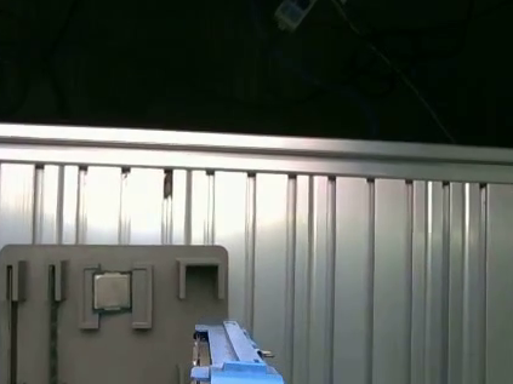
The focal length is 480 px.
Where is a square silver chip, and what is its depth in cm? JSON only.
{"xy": [112, 285], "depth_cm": 43.1}
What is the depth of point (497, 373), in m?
0.484
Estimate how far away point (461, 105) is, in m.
1.379
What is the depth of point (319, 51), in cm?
135.0
